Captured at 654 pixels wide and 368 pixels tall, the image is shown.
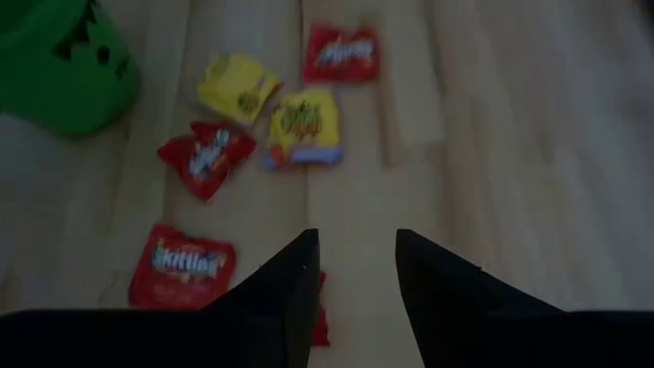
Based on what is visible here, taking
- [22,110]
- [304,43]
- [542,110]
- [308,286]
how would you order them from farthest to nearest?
1. [304,43]
2. [542,110]
3. [22,110]
4. [308,286]

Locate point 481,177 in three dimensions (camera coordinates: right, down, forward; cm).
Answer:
(14.1, -0.8, 30.7)

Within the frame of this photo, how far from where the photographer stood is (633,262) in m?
0.27

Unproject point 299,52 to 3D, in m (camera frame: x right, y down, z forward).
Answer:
(-0.033, -0.148, 0.369)

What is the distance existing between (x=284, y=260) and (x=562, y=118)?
0.35 m

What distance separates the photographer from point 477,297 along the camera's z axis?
0.06m

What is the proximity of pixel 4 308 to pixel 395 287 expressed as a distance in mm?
335

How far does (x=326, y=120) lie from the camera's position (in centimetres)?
31.4

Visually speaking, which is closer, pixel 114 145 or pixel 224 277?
pixel 224 277

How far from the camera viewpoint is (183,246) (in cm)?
28.5

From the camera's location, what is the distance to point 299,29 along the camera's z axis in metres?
0.38

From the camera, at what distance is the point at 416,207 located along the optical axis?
300 mm

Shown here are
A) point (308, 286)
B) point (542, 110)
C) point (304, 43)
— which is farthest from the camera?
point (304, 43)

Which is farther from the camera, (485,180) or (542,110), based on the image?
(542,110)

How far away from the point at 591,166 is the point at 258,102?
0.32m

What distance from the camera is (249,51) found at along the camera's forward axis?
372 millimetres

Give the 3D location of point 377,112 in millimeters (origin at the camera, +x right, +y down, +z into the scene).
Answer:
(48, -74, 336)

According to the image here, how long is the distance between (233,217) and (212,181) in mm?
39

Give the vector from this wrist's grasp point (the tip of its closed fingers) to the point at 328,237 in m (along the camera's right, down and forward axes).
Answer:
(-0.012, 0.027, 0.184)

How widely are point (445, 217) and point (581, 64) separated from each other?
230mm

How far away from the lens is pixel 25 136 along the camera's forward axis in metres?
0.35

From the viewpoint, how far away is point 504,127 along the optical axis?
1.063ft

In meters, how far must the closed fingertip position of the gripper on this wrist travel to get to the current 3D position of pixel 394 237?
0.19

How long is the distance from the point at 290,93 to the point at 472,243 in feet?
0.75

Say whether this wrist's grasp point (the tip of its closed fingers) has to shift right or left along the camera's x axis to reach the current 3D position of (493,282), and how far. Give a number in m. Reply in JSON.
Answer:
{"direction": "right", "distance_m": 0.024}

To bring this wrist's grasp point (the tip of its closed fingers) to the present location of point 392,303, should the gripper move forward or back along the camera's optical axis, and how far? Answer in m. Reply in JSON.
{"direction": "forward", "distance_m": 0.163}

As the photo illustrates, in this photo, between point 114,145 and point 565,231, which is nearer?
point 565,231
